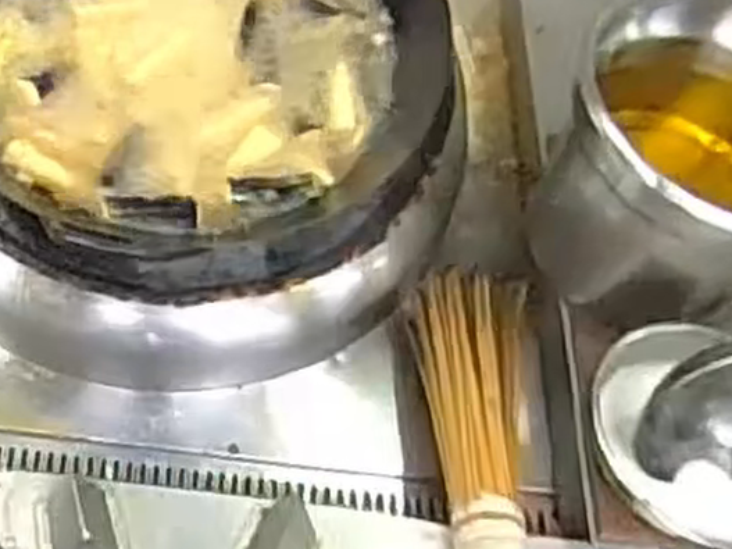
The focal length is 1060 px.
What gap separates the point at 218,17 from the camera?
88.3 cm

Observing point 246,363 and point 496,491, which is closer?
point 496,491

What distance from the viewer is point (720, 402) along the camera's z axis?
2.788 ft

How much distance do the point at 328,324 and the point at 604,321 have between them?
0.227m

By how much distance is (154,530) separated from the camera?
0.775 m

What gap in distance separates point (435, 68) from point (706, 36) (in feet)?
0.675

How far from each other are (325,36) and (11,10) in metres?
0.264

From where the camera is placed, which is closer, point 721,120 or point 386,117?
point 386,117

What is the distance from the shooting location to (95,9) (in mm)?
864

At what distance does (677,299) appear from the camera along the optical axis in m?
0.928

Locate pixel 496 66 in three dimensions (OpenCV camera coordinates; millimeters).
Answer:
(129, -217, 1156)

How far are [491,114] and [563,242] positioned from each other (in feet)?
0.841

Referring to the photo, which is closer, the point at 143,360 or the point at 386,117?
the point at 386,117

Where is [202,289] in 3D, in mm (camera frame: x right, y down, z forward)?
(-132, 12, 847)

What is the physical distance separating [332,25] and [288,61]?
0.194 ft

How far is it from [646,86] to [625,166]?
12.8cm

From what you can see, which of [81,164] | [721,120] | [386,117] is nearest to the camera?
[81,164]

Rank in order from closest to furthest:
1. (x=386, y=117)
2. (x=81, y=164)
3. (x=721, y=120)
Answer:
(x=81, y=164), (x=386, y=117), (x=721, y=120)

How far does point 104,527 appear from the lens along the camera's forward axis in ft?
2.502

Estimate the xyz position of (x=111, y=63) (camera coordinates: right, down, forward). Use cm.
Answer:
(-20.5, -17.2, 83.7)

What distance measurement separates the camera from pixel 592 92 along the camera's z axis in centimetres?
82.9

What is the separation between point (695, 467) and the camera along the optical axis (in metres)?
0.859

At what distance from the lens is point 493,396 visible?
87.2cm
